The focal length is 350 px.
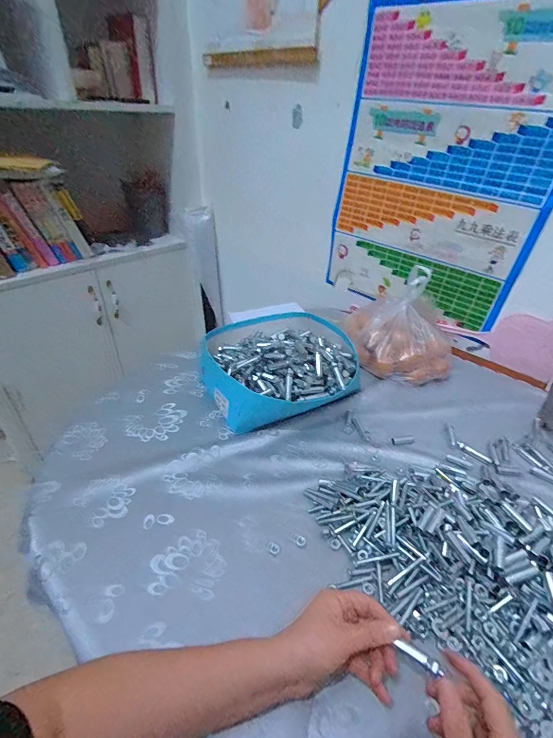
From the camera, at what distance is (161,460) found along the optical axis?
1.826 feet

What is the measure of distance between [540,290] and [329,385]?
1.635 feet

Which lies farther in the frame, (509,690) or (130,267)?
(130,267)

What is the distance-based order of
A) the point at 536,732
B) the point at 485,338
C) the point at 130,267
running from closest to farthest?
the point at 536,732
the point at 485,338
the point at 130,267

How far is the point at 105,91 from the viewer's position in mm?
1038

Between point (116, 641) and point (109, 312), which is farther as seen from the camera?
point (109, 312)

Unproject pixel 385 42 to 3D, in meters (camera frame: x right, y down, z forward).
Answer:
(0.220, -0.661, 0.709)

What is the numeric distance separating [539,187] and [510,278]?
171 mm

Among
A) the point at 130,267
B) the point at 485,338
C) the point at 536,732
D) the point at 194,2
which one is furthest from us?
the point at 130,267

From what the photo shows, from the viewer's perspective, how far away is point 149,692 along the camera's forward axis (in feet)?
0.960

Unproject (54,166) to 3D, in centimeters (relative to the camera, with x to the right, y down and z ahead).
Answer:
(-59.6, -54.1, 93.9)

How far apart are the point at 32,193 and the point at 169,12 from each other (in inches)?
24.08

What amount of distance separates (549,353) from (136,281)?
1.234 meters

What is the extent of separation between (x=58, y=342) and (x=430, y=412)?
47.39 inches

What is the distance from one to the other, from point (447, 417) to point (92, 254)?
1.155m

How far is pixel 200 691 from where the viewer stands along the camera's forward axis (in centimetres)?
29.6

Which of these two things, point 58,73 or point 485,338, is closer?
point 485,338

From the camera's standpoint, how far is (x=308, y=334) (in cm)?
69.5

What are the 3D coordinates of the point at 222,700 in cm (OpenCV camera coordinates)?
(-4.6, 28.0, 29.6)

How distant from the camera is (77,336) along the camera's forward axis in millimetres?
1247

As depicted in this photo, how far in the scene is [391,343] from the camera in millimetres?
732

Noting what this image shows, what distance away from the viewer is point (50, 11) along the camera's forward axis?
854mm

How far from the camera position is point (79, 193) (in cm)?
106.4
